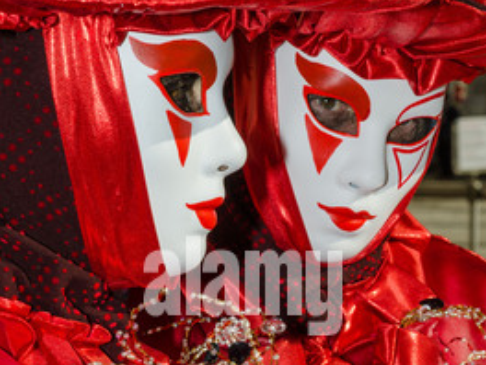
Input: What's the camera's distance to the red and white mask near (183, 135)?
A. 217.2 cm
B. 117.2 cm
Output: B.
